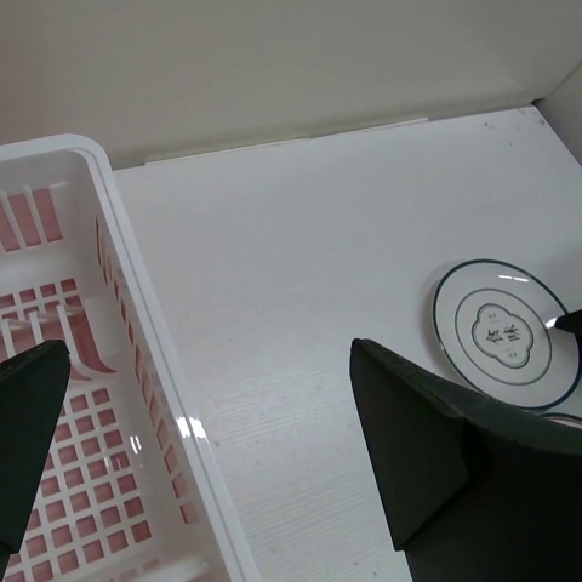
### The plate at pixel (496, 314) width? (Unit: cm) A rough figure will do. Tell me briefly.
The plate at pixel (496, 314) is roughly 18 cm across.

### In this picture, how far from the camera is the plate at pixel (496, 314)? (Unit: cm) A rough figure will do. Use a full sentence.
The z-distance from the camera to the plate at pixel (496, 314) is 55 cm.

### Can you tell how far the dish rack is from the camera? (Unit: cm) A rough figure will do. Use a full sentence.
In camera coordinates, the dish rack has a depth of 43 cm.

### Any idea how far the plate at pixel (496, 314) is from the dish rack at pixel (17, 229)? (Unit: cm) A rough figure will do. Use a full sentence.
The direct distance between the plate at pixel (496, 314) and the dish rack at pixel (17, 229) works out to 52 cm.

